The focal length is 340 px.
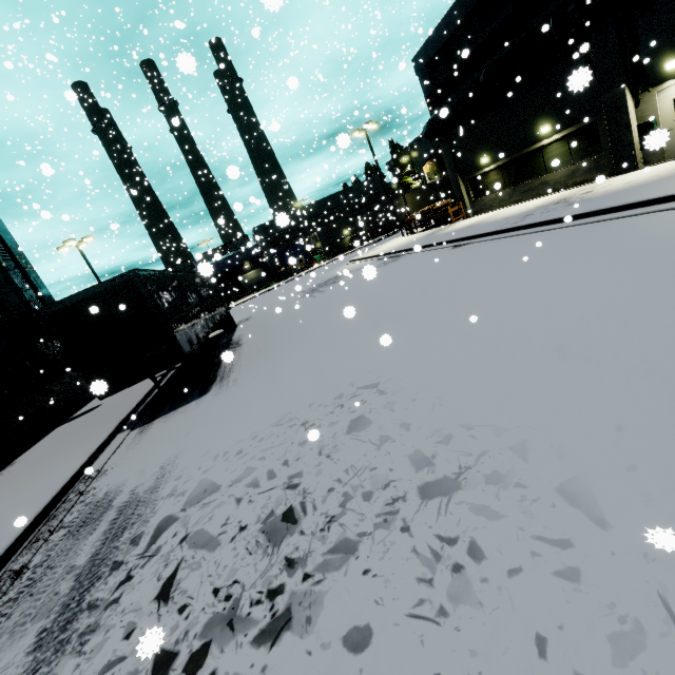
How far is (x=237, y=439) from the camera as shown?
622 centimetres

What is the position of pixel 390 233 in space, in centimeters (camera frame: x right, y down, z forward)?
(816, -1592, 5172)

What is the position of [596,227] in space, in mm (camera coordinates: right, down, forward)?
(7132, -3036, 9297)

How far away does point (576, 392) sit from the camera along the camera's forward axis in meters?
3.67

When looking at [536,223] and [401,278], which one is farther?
[401,278]

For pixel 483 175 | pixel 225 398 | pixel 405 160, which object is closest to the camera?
pixel 225 398

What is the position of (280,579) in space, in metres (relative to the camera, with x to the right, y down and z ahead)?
(-0.52, 2.18, 3.03)

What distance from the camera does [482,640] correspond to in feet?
6.72

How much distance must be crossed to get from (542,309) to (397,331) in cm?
309

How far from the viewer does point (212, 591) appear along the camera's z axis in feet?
10.6

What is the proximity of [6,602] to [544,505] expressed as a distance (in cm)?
669

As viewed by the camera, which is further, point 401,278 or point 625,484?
point 401,278

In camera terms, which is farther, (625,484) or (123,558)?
(123,558)

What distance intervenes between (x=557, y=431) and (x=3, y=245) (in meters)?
23.9

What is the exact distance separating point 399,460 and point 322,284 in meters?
23.1

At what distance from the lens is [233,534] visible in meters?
3.85

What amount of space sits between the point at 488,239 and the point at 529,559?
13.9 metres

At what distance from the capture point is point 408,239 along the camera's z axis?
27.4 meters

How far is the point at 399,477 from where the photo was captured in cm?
362

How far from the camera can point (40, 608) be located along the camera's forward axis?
161 inches

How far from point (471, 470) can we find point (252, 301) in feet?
139

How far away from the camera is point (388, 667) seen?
2119mm

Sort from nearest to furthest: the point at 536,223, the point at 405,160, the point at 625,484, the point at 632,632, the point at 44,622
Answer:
the point at 632,632 < the point at 625,484 < the point at 44,622 < the point at 536,223 < the point at 405,160
